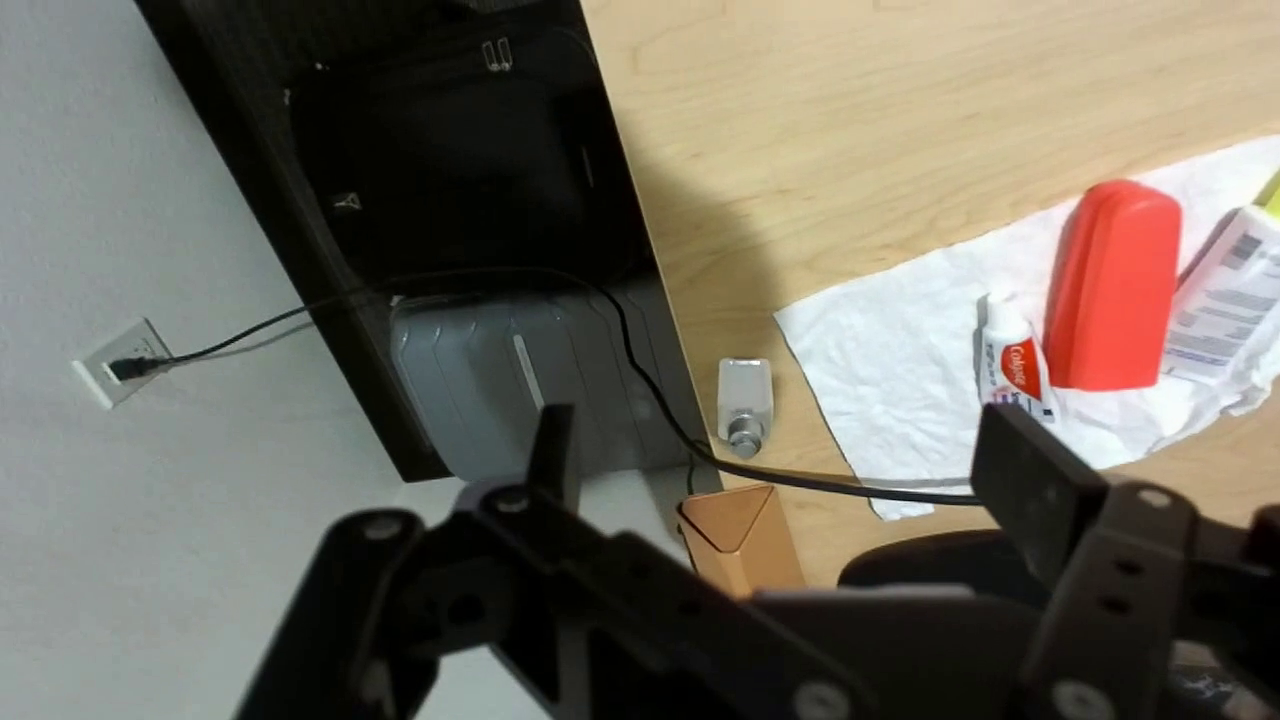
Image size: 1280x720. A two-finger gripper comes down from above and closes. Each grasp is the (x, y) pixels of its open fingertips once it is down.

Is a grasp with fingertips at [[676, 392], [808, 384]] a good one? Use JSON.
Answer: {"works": false, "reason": "slips"}

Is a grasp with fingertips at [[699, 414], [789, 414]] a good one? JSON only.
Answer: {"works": true}

